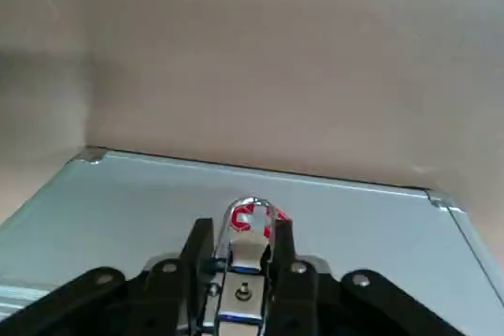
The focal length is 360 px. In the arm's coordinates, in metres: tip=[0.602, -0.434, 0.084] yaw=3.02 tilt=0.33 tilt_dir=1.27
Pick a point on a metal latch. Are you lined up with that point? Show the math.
Metal latch: at (243, 265)
Where the gripper would land: (245, 238)
Offset right in the image ≈ 0.001 m
Offset up in the image ≈ -0.001 m
Image right, in the arm's axes = (cos(yaw), sin(yaw)) = (cos(3.02), sin(3.02)) = (-0.993, 0.121)
Image up, in the arm's axes = (-sin(yaw), cos(yaw)) = (-0.121, -0.993)
Move = offset right × image right + offset up × image up = 0.001 × (-0.993, 0.121) + (-0.001) × (-0.121, -0.993) = (-0.001, 0.001) m
Goal = tip + move = (0.602, -0.434) + (-0.001, 0.001) = (0.601, -0.433) m
Distance to move = √((-0.001)² + 0.001²) = 0.001 m
Lined up (within 0.02 m)? 0.001 < 0.02, so yes
